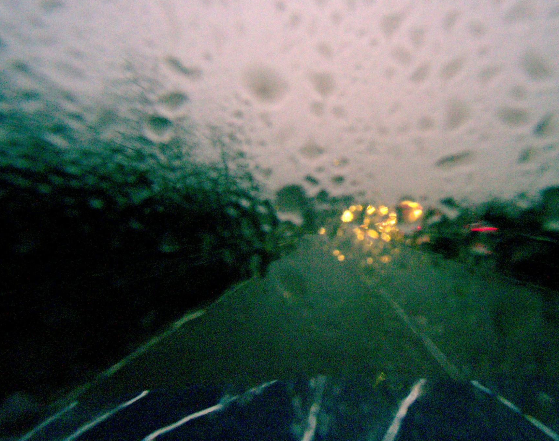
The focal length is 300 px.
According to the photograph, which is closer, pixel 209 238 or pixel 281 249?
pixel 281 249

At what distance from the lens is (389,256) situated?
586 inches

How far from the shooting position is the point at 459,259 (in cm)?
1209

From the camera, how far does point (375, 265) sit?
39.3ft

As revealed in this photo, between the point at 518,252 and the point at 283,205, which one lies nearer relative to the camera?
the point at 518,252

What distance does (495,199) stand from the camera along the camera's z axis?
44.3 metres

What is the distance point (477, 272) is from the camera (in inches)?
361

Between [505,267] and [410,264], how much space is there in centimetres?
340

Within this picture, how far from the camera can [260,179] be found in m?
43.9

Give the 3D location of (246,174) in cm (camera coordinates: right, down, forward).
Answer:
(-440, -661, 4403)

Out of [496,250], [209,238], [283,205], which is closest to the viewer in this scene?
[496,250]

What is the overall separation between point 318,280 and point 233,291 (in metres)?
2.66

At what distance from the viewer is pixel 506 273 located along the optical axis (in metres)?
8.42

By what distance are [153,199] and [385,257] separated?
29.0 m

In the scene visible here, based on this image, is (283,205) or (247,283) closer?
(247,283)

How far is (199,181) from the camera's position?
67869 mm

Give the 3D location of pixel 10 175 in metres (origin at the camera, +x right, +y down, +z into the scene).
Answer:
(-14.93, -2.50, 19.31)

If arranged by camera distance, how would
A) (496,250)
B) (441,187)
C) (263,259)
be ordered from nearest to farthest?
(441,187) → (496,250) → (263,259)

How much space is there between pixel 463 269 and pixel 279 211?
6540cm

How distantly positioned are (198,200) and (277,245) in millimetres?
28934

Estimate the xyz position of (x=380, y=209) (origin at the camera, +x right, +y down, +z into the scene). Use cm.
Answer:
(111, -12, 314)

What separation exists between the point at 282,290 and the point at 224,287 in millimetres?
1686

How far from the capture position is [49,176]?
19.9 metres
